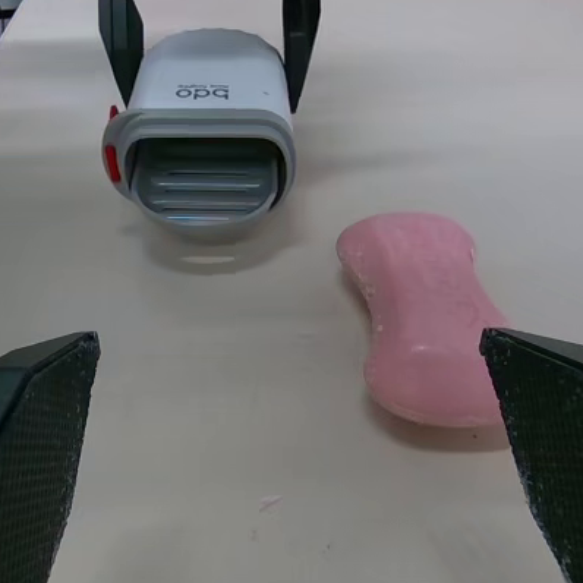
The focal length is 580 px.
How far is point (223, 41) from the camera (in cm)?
25.3
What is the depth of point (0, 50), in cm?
50.8
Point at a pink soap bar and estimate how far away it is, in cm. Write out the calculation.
Position in the image: (406, 260)
Endpoints: (372, 334), (495, 307)
Apparent size = √((495 - 372)² + (334 - 307)²) = 126 px
Actual size ≈ 3.6 cm
Distance from the camera = focal length · actual size / apparent size = 580 · 3.6 / 126 = 16.6 cm
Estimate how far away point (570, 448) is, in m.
0.08
